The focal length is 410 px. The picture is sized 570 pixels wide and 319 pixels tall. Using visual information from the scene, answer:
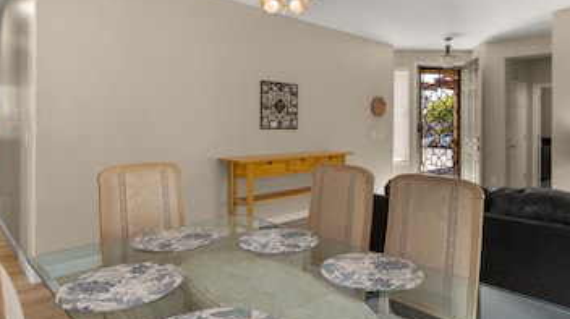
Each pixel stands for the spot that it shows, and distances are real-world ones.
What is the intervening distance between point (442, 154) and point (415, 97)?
1.12 metres

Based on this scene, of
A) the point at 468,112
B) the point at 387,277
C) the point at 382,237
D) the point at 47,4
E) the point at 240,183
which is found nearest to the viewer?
the point at 387,277

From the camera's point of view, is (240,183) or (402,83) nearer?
(240,183)

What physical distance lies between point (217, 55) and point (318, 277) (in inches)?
122

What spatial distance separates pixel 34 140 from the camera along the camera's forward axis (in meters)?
3.20

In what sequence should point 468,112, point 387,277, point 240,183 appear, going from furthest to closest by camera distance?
point 468,112 > point 240,183 > point 387,277

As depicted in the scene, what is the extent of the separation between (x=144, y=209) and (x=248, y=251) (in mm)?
735

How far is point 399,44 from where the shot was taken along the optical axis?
20.3ft

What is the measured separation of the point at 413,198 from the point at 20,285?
9.86 ft

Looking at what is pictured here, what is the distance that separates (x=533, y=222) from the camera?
1.93 m

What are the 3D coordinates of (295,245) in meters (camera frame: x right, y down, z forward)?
(0.06, 0.39, 1.94)

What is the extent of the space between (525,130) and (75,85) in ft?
20.9

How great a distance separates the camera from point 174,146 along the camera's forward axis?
3.94 meters

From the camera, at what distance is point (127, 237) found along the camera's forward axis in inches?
88.3

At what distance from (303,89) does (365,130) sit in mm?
1306

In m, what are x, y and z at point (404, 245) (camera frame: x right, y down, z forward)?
(0.56, 0.39, 1.86)

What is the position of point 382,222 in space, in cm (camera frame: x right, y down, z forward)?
(65, 40, 263)

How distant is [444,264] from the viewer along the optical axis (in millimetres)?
1708

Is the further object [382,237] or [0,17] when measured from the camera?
[0,17]

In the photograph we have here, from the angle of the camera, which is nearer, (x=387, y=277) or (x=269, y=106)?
(x=387, y=277)

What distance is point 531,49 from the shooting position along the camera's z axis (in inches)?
215

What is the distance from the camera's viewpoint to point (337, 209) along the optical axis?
219 centimetres

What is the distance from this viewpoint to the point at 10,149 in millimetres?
4235
